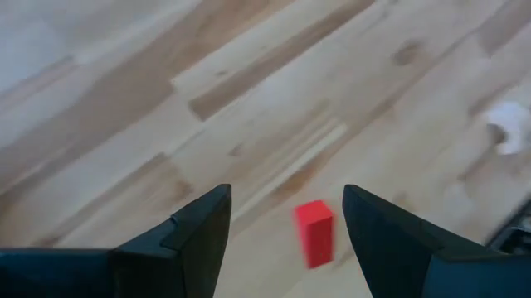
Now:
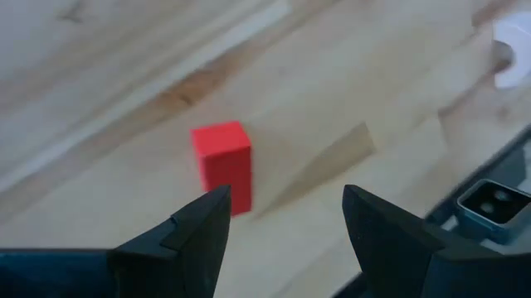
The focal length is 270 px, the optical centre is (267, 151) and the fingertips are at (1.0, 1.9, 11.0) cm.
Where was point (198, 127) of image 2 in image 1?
[297, 207]
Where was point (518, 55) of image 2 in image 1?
[509, 131]
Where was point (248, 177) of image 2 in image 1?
[330, 238]
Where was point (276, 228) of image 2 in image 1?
[348, 275]
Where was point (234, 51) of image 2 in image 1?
[316, 157]
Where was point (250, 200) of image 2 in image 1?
[330, 255]
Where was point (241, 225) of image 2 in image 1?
[321, 273]
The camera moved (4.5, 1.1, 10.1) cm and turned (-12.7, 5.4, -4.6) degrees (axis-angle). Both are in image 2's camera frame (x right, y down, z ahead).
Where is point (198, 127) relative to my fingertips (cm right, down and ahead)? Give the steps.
Match in image 1: (297, 207)
Lens distortion: small
Corrected for the turn = (297, 207) rotated by (12.7, -5.4, 4.6) degrees = (269, 147)
Shift in x = 269 - 198 = 71 px
Pixels from centre = 269 - 267 = 2 px
Depth = (focal length * move right - pixels from centre * move ahead) / shift = (270 * 4.5 - 2 * 10.1) / 71 = (1215 - 20.2) / 71 = 1194.8 / 71 = 16.8 cm
Right of the camera = (x - centre x) * depth / focal length = (198 - 267) * 16.8 / 270 = -4.3 cm
Down from the camera = (y - centre y) * depth / focal length = (127 - 151) * 16.8 / 270 = -1.5 cm
From the fingertips = (right, down, depth) - fingertips = (-4.3, -1.5, 16.8) - (1.0, 1.9, 11.0) = (-5.3, -3.4, 5.8) cm
Between the fingers? no
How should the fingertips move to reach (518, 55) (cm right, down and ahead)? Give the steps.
Match in image 1: (509, 131)
Lens distortion: small
Corrected for the turn = (509, 131) rotated by (12.7, -5.4, 4.6) degrees = (476, 91)
Shift in x = 476 - 518 = -42 px
Pixels from centre = 476 - 267 = 209 px
Depth = (focal length * move right - pixels from centre * move ahead) / shift = (270 * 4.5 - 209 * 10.1) / (-42) = (1215 - 2110.9) / (-42) = -895.9 / (-42) = 21.3 cm
Right of the camera ~ 20.1 cm
Down from the camera ~ -7.7 cm
From the fingertips = (right, down, depth) - fingertips = (20.1, -7.7, 21.3) - (1.0, 1.9, 11.0) = (19.1, -9.6, 10.3) cm
Between the fingers? no
